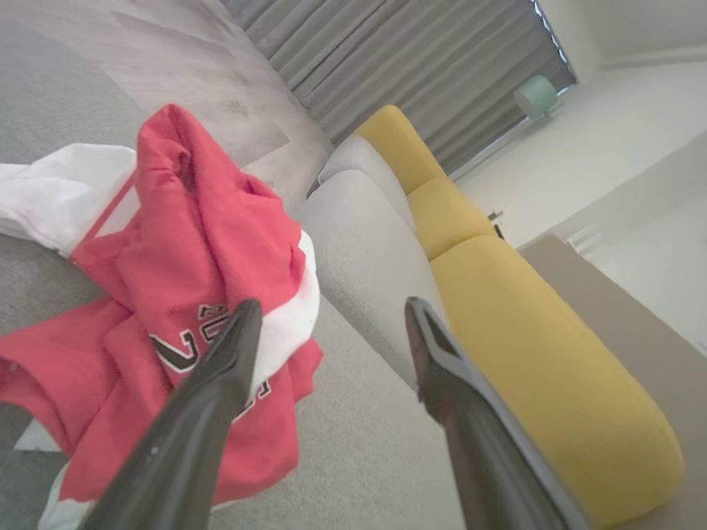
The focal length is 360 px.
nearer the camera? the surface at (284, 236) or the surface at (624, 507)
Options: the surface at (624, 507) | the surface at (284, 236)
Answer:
the surface at (284, 236)
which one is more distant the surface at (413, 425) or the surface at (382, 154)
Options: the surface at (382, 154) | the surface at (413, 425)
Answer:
the surface at (382, 154)
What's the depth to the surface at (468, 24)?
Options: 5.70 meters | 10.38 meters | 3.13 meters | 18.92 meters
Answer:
3.13 meters
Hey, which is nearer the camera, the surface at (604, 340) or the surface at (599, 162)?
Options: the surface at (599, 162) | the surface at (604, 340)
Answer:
the surface at (604, 340)
